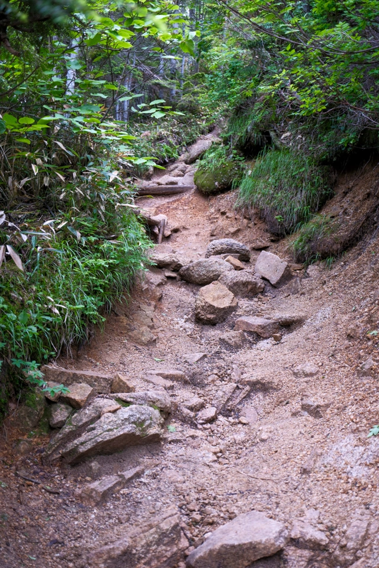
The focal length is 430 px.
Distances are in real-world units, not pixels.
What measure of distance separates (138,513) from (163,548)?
0.28 m

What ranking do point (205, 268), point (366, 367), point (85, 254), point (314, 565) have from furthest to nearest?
point (205, 268), point (85, 254), point (366, 367), point (314, 565)

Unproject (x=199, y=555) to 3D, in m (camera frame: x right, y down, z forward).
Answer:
(0.05, 1.41, 2.25)

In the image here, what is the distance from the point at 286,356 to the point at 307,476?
1.51 m

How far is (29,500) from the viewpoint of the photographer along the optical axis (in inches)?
100

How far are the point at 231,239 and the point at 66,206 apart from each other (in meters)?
2.75

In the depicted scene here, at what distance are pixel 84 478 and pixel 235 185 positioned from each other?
6003mm

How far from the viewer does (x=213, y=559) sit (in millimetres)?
2209

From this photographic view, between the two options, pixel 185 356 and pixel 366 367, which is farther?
pixel 185 356

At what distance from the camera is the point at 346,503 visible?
2354 mm

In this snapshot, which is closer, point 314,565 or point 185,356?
point 314,565

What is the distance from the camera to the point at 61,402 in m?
3.10

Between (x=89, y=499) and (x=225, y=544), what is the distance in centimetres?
91

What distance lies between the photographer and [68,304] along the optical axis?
140 inches

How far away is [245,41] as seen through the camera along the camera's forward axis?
7180mm

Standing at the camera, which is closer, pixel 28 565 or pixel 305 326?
pixel 28 565

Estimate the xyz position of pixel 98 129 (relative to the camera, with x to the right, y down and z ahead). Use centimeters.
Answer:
(-89, -150, 423)

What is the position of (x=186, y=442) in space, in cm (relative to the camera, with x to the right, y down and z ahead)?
(-2, 118, 323)

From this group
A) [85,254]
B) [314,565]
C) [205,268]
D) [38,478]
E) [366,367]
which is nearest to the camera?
[314,565]

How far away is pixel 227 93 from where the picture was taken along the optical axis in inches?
306

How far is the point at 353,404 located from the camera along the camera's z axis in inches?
119

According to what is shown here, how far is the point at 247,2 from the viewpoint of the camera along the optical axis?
14.4 ft

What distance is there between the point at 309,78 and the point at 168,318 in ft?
9.65
